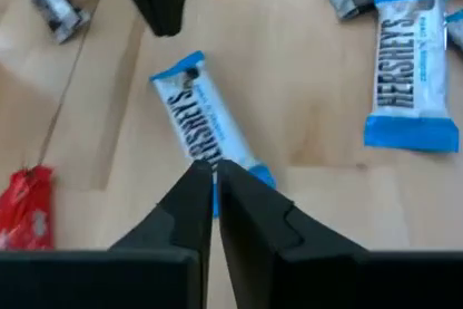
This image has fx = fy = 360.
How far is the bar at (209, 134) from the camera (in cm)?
17.7
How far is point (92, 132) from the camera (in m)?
0.202
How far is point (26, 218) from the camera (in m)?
0.167
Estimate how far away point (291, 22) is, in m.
0.210
